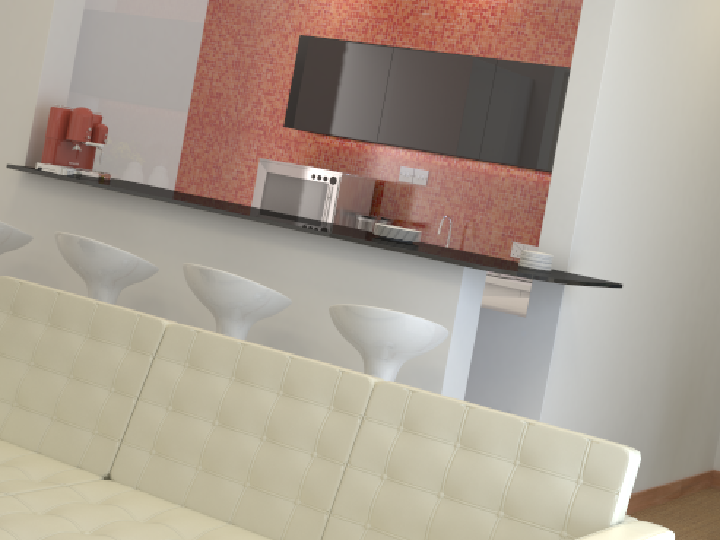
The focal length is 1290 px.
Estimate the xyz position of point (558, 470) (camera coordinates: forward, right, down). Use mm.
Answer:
(3263, 502, 507)

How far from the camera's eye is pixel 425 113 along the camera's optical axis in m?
8.49

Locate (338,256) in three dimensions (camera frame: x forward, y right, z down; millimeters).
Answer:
(5444, -89, -60)

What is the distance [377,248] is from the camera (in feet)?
17.5

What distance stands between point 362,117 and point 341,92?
0.86 ft

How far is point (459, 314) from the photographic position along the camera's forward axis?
5.13 meters

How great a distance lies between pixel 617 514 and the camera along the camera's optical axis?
3.16m

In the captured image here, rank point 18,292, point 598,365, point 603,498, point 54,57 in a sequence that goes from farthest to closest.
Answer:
point 54,57
point 598,365
point 18,292
point 603,498

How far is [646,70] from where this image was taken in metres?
5.82

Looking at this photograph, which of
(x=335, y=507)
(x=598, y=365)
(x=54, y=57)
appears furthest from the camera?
(x=54, y=57)

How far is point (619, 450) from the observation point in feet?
10.5

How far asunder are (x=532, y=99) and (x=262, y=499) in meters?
4.87

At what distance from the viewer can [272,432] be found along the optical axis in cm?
374

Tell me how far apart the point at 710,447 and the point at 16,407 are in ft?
15.0

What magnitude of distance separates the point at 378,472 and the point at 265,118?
6.44m

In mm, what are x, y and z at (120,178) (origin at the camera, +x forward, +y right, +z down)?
(7300, -1312, -509)

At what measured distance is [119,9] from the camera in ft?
23.1

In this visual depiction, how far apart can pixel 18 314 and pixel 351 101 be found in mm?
4736

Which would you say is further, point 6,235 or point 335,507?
point 6,235

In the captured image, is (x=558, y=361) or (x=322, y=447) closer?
(x=322, y=447)

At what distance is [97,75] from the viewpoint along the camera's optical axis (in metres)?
7.02

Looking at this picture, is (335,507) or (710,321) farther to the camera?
(710,321)

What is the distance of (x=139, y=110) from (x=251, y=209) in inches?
56.4
